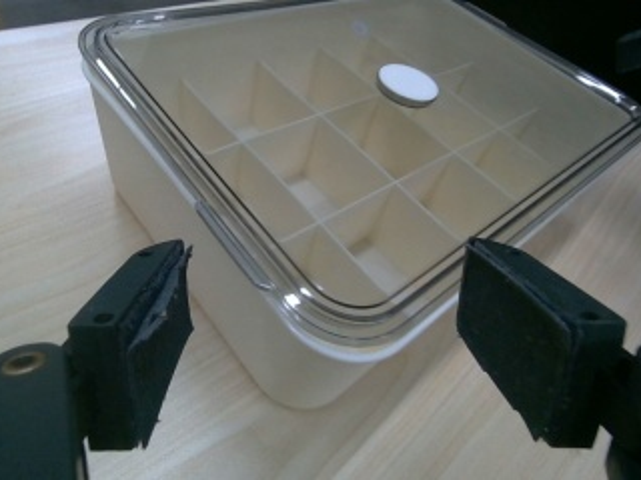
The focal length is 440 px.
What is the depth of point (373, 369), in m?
0.217
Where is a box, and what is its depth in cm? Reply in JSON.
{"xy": [315, 369], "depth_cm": 14.8}
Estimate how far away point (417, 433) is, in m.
0.203
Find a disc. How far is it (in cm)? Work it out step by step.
Location: (407, 85)
Opposite edges: (380, 72), (433, 99)
Size in the image = sqrt((433 - 380)^2 + (99 - 72)^2) = 59 px
True size: about 3.3 cm
Distance from the camera = focal length * true size / size in the image = 440 * 3.3 / 59 = 24.6 cm
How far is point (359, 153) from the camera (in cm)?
24.6
